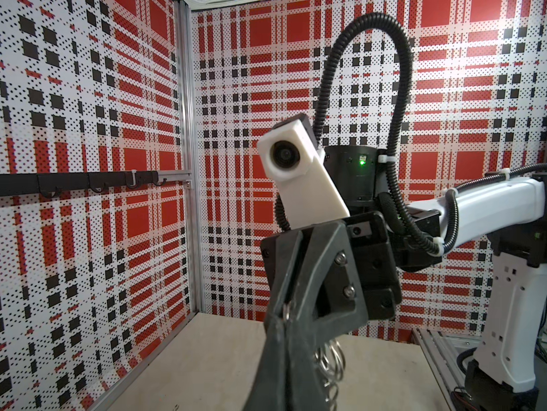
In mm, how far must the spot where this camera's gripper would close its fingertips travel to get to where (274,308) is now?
15

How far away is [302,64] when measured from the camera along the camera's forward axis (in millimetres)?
676

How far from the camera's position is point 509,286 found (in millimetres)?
338

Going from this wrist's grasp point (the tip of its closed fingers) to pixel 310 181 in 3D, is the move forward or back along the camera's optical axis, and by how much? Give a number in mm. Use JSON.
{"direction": "forward", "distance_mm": 82}

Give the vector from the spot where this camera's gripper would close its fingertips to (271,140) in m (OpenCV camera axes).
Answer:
(-0.005, -0.091, 0.061)

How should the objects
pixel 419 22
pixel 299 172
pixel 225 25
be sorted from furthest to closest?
pixel 225 25, pixel 419 22, pixel 299 172

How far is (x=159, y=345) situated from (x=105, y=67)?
69.8cm

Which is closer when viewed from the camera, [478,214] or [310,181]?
[310,181]

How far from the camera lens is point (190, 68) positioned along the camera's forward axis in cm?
75.7

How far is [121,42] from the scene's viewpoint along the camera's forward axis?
21.77 inches

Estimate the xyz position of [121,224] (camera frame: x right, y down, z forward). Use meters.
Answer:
(-0.373, 0.042, 0.590)

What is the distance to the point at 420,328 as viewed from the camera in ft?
2.28

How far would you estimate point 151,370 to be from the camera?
602mm

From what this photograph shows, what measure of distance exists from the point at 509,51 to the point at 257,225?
31.83 inches

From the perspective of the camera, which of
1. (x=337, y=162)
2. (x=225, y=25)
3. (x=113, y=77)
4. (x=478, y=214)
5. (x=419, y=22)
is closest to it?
(x=337, y=162)

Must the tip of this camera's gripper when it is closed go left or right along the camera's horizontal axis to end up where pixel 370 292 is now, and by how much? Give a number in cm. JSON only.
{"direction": "right", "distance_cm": 6.4}

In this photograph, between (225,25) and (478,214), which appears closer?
(478,214)

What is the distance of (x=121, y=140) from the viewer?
56.9 centimetres

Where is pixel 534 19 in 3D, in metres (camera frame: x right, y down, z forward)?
(0.635, -0.424, 0.521)

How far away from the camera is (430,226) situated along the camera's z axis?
254 mm

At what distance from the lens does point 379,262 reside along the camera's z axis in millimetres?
161

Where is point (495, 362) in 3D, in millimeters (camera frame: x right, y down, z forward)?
(356, 234, 352)

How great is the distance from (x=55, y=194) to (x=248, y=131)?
0.50m

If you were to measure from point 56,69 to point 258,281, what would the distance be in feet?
2.30

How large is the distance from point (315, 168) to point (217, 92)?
0.70 meters

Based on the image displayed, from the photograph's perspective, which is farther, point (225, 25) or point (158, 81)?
point (225, 25)

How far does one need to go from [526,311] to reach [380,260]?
1.179 ft
